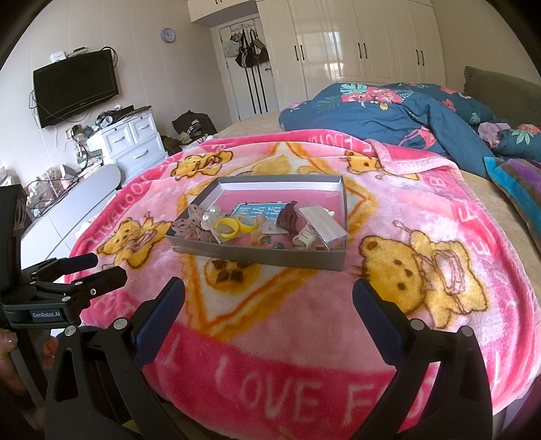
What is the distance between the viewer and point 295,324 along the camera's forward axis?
0.22 meters

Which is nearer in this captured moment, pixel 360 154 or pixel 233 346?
pixel 233 346

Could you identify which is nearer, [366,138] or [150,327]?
[150,327]

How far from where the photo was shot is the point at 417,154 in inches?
17.88

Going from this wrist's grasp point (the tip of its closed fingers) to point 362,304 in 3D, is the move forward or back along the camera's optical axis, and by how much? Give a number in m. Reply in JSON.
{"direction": "back", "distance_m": 0.036}

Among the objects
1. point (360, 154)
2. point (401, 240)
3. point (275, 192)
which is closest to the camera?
point (401, 240)

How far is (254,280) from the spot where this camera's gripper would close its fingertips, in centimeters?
16.0

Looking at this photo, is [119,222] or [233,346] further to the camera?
[119,222]

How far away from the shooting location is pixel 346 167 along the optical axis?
19.92 inches

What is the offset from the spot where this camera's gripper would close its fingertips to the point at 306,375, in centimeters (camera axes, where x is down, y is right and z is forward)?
(12.0, 3.7, 3.9)

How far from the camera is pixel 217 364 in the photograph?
19.2cm

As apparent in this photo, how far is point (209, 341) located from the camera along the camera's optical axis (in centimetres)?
21.5

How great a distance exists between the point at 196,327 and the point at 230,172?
0.47m

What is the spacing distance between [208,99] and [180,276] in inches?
121.34

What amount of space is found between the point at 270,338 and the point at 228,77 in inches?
146.38

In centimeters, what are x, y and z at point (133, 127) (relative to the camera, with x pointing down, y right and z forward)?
(-71.9, -102.8, 120.5)

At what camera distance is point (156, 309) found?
0.08m

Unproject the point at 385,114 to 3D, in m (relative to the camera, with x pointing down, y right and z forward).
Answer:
(-0.338, 0.367, 0.511)

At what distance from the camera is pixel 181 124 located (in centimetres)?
202.7

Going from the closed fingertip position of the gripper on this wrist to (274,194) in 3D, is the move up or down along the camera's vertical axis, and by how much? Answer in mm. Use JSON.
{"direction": "up", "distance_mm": 98}

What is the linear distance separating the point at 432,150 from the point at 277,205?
55.9 centimetres

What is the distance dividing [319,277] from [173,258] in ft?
0.83

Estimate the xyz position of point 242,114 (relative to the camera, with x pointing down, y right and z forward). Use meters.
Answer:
(-1.882, -0.466, 3.254)

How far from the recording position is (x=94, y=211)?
94.3 centimetres

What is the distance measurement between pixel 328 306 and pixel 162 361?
220 millimetres

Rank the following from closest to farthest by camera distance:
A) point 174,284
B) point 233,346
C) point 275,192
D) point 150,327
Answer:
point 150,327
point 174,284
point 233,346
point 275,192

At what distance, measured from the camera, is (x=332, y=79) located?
2.05 meters
